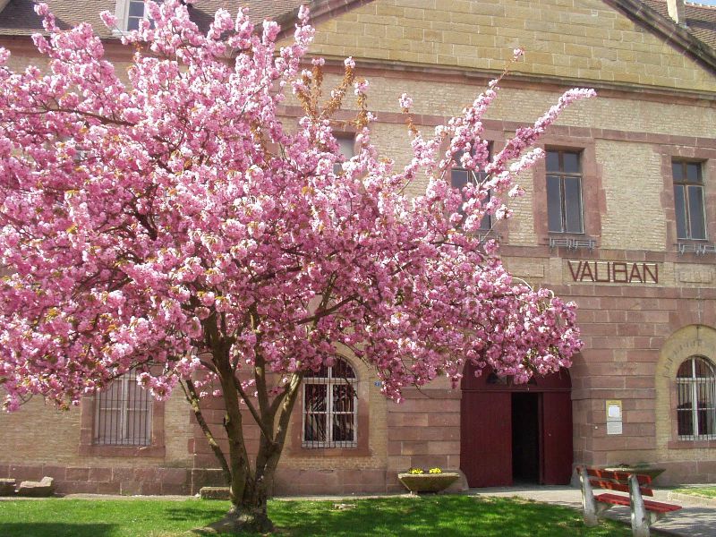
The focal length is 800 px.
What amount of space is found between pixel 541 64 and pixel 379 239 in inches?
362

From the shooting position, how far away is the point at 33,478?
1359 cm

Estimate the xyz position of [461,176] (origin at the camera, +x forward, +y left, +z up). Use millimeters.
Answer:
(15438, -1992, 1768)

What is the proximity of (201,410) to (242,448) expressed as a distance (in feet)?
14.2

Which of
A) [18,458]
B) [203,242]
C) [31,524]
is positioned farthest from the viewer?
[18,458]

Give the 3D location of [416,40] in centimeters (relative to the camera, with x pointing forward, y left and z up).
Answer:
(1552, -114, 441)

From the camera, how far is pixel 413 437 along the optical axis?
1430 centimetres

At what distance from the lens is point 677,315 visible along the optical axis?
51.4ft

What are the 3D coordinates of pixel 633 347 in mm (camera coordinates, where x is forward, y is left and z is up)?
(15398, -5290, -1523)

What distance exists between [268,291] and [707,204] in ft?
38.0

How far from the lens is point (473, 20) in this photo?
15.8 metres

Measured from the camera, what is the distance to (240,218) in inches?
286

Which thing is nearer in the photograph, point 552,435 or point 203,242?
point 203,242

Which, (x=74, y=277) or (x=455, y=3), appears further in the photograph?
(x=455, y=3)

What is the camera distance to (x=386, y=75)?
1523 cm

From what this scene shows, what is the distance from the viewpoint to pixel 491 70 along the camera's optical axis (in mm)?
15664

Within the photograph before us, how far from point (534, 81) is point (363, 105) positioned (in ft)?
21.4

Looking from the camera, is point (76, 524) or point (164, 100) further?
point (76, 524)

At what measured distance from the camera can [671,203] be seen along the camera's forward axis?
16.0 metres

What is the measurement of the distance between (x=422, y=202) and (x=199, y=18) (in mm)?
8986

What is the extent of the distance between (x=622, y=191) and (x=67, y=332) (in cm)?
1197

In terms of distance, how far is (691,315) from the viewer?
15.7m

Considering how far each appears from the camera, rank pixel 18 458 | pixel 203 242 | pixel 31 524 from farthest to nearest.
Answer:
pixel 18 458, pixel 31 524, pixel 203 242
